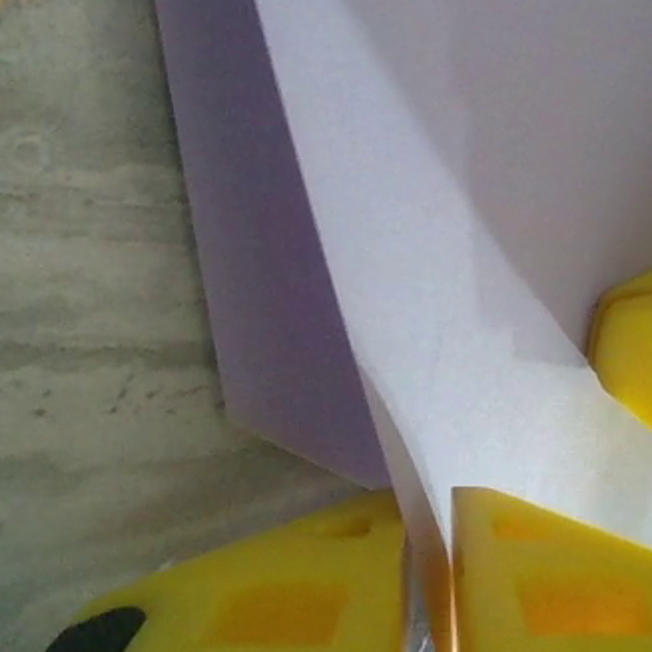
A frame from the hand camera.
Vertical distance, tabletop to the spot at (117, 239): 0.0 cm
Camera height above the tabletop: 8.0 cm
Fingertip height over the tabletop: 1.9 cm
